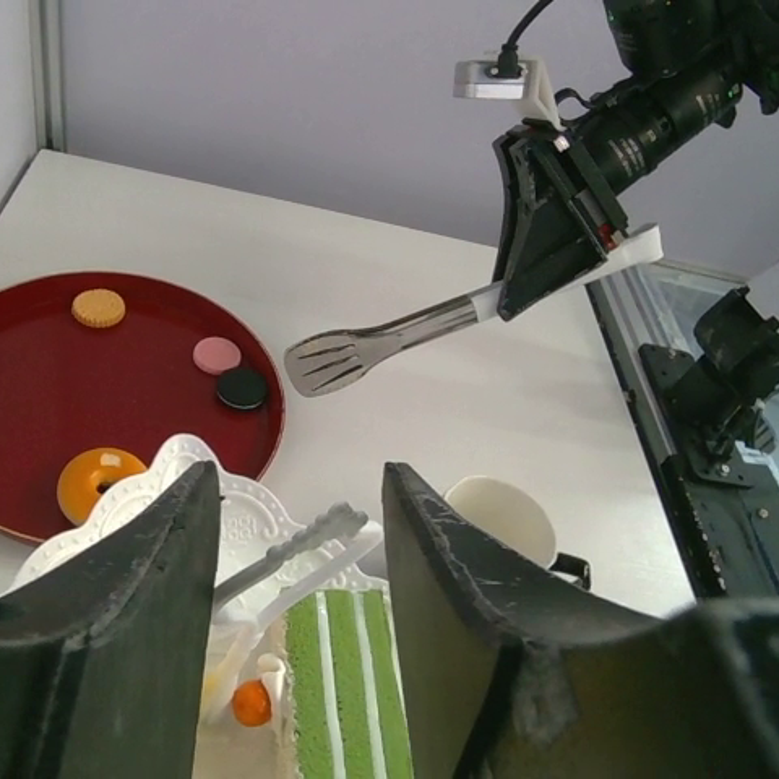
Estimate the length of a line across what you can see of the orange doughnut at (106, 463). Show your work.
Actual span: about 5.9 cm
Opposite edges: (60, 506), (123, 452)
Apparent span = sqrt((123 - 60)^2 + (506 - 452)^2) = 83 px
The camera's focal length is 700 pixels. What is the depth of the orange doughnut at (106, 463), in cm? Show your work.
Depth = focal length * actual span / apparent span = 700 * 5.9 / 83 = 49.8 cm
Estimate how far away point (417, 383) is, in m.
0.711
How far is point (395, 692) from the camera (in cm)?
21.1
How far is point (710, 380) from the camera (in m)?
0.710
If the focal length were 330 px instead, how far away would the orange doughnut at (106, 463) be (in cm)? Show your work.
Depth = focal length * actual span / apparent span = 330 * 5.9 / 83 = 23.5 cm
